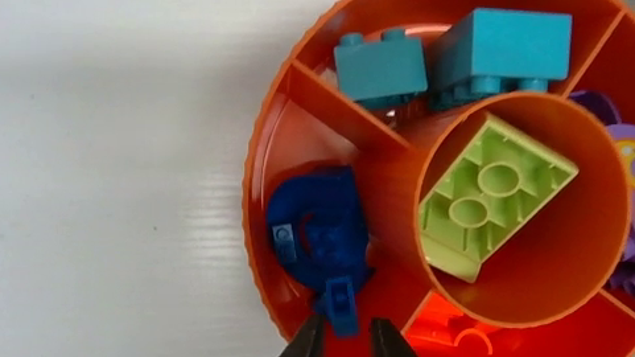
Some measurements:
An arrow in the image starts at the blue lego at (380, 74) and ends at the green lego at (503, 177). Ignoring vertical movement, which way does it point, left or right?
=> right
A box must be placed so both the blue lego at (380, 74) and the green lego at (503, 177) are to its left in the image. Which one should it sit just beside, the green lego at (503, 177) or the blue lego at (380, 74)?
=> the green lego
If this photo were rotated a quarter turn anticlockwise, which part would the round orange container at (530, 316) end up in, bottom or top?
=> top
